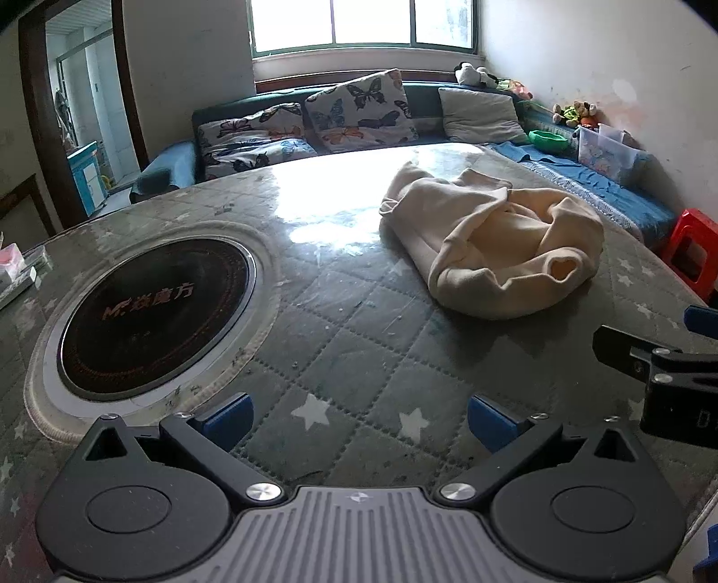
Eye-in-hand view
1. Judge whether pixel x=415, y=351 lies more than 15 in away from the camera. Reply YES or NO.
NO.
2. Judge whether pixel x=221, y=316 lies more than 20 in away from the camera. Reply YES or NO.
NO.
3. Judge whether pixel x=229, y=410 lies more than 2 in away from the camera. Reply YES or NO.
YES.
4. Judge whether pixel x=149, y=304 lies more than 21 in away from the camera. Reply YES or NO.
NO.
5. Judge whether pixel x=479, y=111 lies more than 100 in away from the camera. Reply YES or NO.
NO.
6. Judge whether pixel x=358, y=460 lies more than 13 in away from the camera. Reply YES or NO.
NO.
